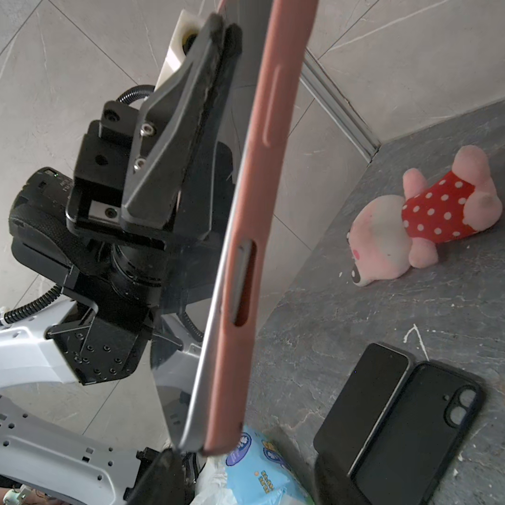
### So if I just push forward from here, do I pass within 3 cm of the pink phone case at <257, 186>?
No.

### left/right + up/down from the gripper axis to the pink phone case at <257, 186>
Right: 0.1 cm, up: 7.2 cm.

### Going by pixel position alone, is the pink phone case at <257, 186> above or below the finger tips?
Above.

